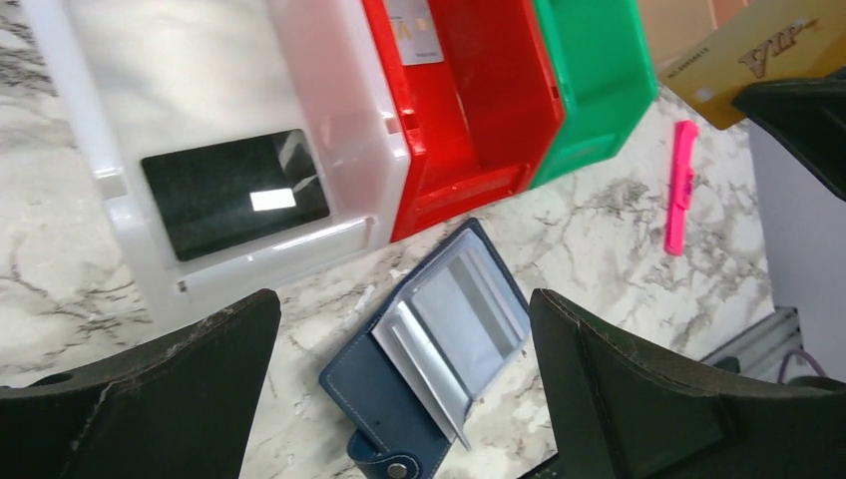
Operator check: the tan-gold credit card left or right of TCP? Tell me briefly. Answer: Right, that's it.
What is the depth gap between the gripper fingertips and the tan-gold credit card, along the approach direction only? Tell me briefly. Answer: 12.6 centimeters forward.
